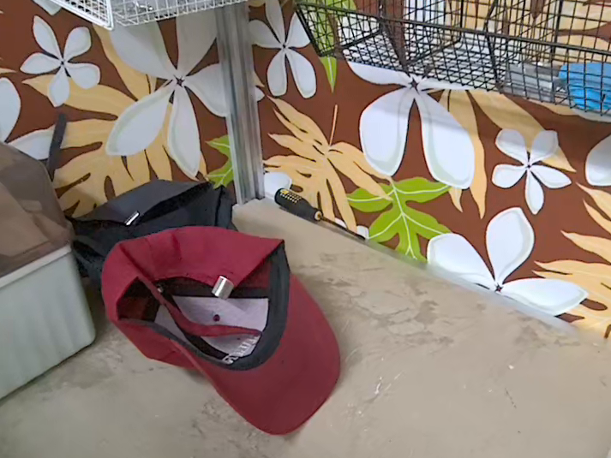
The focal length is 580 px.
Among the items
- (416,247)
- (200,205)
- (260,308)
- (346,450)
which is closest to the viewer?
(346,450)

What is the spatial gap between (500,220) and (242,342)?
1.177 ft

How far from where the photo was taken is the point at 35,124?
0.770 m

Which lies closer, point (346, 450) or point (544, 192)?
point (346, 450)

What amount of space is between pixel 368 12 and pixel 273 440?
498 millimetres

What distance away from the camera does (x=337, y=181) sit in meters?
0.914

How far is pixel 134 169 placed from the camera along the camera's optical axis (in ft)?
2.925

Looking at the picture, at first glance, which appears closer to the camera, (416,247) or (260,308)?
(260,308)

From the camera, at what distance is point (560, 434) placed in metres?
0.534

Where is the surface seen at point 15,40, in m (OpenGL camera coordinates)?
(-0.335, 0.199, -0.730)

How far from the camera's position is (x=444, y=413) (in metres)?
0.566

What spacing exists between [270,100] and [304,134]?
80 mm

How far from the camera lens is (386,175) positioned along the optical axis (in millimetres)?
844

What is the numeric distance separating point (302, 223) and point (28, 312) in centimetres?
42.5

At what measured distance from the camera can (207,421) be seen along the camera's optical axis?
1.898 ft

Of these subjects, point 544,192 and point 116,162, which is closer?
point 544,192

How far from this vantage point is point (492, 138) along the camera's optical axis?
0.704 m

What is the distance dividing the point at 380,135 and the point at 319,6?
0.575 ft

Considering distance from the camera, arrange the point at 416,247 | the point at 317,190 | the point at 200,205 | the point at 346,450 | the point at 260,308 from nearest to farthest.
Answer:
the point at 346,450
the point at 260,308
the point at 200,205
the point at 416,247
the point at 317,190

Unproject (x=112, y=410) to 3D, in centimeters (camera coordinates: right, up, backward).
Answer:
(-20.2, -18.1, -60.4)

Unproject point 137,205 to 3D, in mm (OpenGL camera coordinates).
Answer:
(-216, 23, -778)

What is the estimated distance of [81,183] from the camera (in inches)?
32.94

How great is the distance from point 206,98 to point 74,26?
0.224 meters
